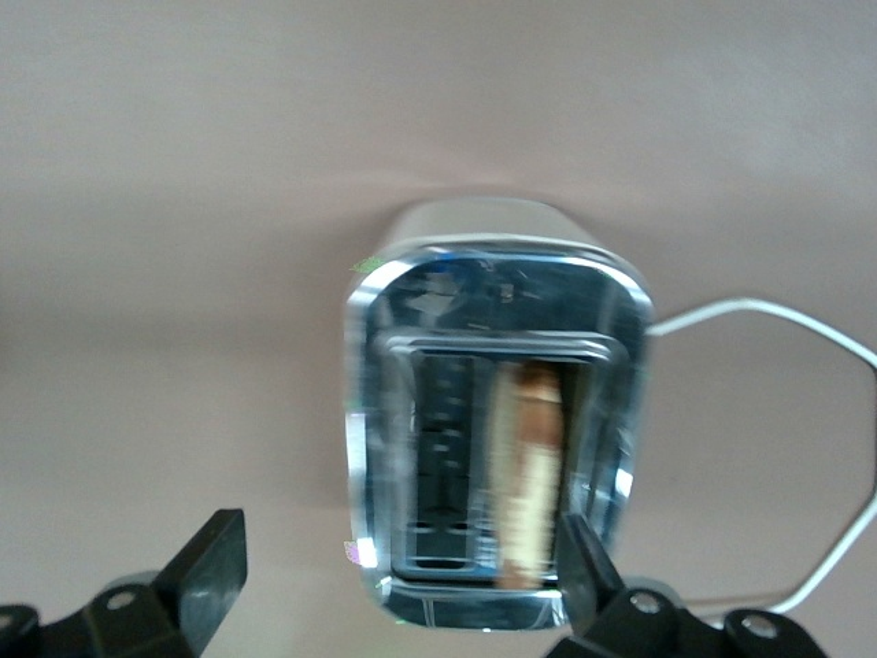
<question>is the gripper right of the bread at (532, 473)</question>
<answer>No</answer>
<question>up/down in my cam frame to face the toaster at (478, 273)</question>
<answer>Up</answer>
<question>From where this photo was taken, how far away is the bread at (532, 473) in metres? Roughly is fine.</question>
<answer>Approximately 0.29 m</answer>
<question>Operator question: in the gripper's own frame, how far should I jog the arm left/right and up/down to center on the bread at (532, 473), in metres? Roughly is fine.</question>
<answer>Right: 0.06 m; down: 0.03 m</answer>
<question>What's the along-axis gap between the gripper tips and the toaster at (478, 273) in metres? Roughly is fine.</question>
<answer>Approximately 0.09 m</answer>
